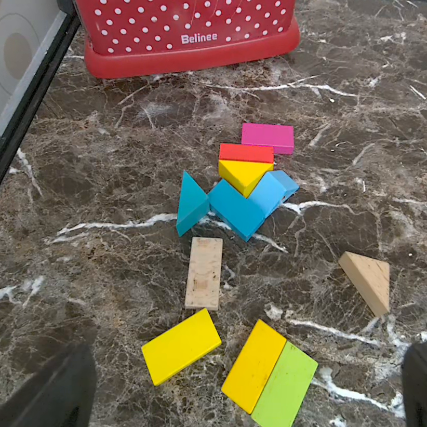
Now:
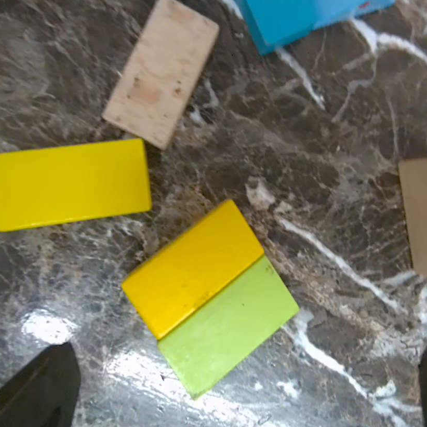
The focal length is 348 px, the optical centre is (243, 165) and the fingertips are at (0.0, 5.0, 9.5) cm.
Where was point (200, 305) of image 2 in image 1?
[265, 383]
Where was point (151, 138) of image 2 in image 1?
[210, 305]
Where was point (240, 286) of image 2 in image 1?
[281, 363]
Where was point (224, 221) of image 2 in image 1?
[259, 331]
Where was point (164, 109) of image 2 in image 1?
[211, 288]
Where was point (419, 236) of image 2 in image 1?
[366, 295]
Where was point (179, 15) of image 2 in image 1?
[203, 242]
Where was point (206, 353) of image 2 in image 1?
[278, 411]
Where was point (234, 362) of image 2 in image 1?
[294, 414]
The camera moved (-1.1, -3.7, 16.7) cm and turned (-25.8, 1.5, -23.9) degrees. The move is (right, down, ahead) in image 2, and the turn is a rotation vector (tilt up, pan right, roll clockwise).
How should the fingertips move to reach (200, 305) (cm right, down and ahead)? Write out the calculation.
Match in image 1: (265, 383)
Lens distortion: small, but non-square pixels can throw off triangulation
Estimated depth ≈ 15.6 cm
Right of the camera ≈ -1.9 cm
Down from the camera ≈ 5.9 cm
Offset = (right, down, depth) - fingertips = (-1.9, 5.9, 15.6) - (0.0, 5.0, 9.5) = (-1.9, 0.9, 6.1) cm
If I closed now, would that point be between the fingertips? no
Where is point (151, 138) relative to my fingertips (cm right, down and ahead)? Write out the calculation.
Match in image 1: (210, 305)
Lens distortion: small, but non-square pixels can throw off triangulation
Estimated depth ≈ 15.3 cm
Right of the camera = (x - centre x) · depth / focal length = (151 - 243) · 15.3 / 348 = -4.0 cm
Down from the camera = (y - centre y) · depth / focal length = (138 - 165) · 15.3 / 348 = -1.2 cm
Offset = (right, down, depth) - fingertips = (-4.0, -1.2, 15.3) - (0.0, 5.0, 9.5) = (-4.0, -6.2, 5.8) cm
If I closed now, would that point be between the fingertips? no
